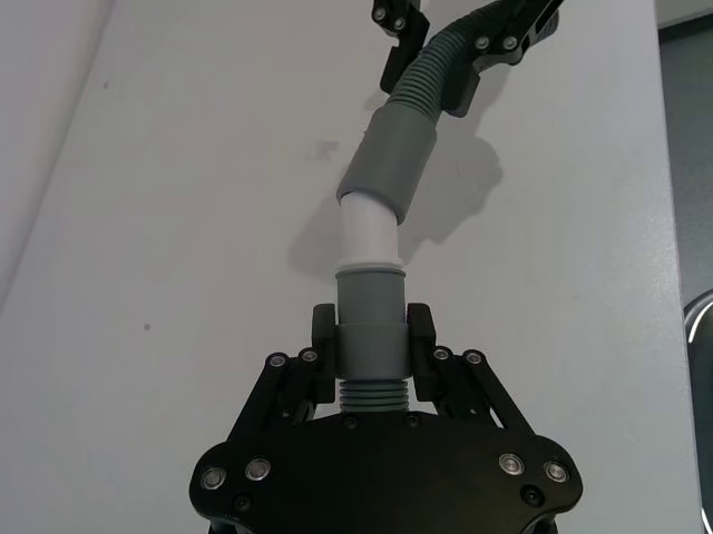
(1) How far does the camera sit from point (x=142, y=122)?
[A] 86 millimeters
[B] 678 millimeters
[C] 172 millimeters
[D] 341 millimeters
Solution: D
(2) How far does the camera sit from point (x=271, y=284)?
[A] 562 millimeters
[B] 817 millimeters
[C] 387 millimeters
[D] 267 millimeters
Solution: D
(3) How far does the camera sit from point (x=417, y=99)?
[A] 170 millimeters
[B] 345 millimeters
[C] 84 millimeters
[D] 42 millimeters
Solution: A
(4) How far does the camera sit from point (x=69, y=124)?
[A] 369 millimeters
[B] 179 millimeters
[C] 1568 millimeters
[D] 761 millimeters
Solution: A
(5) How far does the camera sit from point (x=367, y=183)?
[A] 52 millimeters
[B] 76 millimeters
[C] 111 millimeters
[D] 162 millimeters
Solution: D
